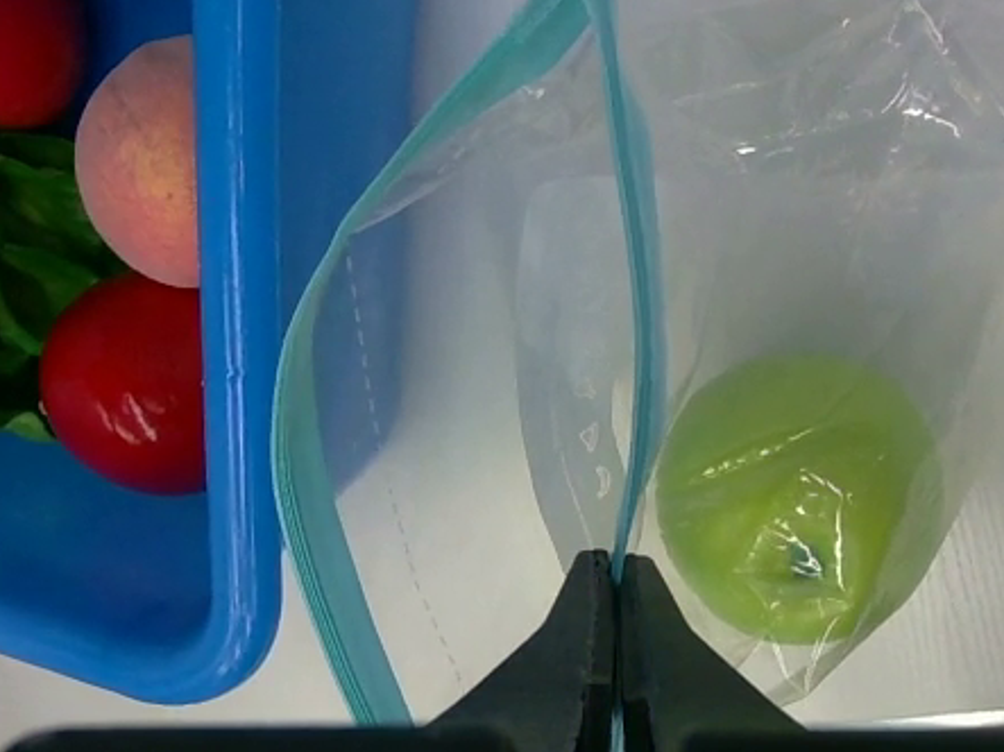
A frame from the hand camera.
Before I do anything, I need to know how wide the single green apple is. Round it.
7 cm
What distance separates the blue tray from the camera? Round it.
19 cm
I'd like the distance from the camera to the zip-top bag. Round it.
27 cm
